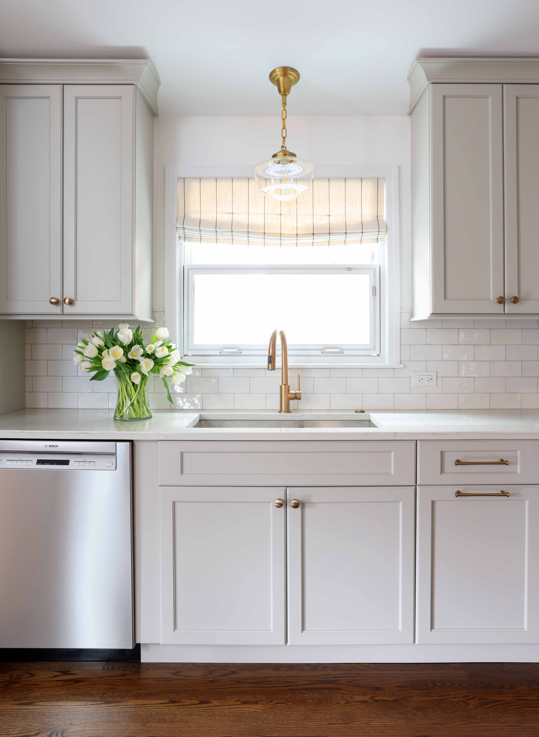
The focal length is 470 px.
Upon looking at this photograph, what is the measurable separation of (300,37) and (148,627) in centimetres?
250

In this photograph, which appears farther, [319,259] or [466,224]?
[319,259]

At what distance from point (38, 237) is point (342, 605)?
6.82 ft

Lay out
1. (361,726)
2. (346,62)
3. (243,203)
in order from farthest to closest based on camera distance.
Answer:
(243,203) → (346,62) → (361,726)

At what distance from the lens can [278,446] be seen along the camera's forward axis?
6.07 feet

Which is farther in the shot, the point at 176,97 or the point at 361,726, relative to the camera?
the point at 176,97

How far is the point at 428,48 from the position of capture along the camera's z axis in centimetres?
207

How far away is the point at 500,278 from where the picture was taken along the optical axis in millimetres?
2174

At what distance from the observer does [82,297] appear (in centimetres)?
218

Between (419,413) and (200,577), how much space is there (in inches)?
51.5

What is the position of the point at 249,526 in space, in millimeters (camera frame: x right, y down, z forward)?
(-80, 625, 1855)

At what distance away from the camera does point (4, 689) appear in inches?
70.4

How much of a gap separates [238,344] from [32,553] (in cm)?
135

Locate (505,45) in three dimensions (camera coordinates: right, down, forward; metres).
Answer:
(1.04, -1.42, 2.07)

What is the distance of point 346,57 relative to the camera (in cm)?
210

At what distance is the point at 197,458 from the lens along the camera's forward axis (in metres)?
1.86

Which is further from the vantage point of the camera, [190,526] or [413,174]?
[413,174]

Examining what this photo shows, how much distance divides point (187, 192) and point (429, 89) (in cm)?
128

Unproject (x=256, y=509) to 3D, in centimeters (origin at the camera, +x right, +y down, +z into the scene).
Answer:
(-5, 56, 186)

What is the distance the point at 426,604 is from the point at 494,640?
31cm

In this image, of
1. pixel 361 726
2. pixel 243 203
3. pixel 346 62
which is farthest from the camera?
pixel 243 203

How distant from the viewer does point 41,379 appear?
99.0 inches

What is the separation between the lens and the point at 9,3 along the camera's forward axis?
1.81m
